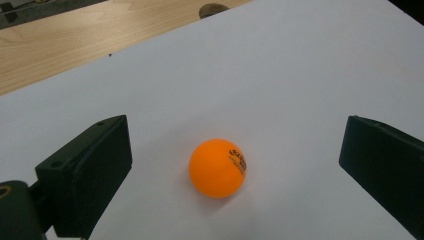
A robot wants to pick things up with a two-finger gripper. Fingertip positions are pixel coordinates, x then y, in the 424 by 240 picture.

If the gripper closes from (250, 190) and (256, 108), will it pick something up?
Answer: No

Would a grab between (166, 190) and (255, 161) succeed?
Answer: Yes

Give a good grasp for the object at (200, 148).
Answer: [[180, 149], [248, 198]]

